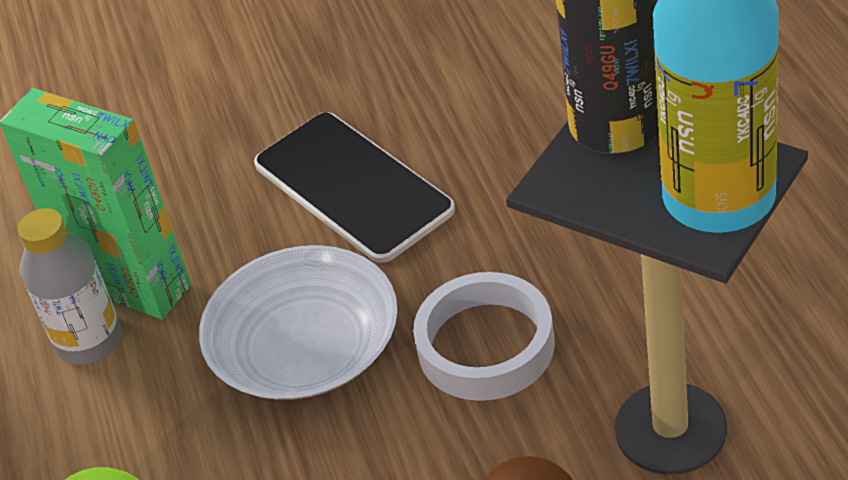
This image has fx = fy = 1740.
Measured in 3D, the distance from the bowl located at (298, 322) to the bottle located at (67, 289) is 6.4in.
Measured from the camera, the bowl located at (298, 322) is 48.3in away.
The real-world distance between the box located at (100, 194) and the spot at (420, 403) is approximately 10.1in.
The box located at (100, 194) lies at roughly 46.1in from the camera.
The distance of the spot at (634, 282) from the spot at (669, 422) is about 5.7in.
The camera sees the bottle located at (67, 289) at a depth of 46.4in.
